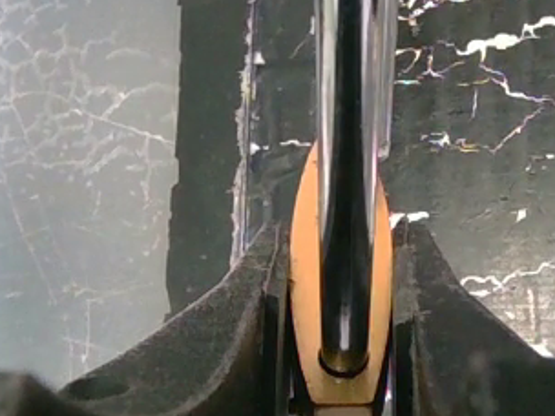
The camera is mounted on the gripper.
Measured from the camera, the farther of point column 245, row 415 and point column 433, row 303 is point column 433, row 303.
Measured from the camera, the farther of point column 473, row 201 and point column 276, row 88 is point column 276, row 88.
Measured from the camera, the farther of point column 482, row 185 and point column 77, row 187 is point column 77, row 187.
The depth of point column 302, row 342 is 110 millimeters.
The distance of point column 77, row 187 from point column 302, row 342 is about 484 millimeters.
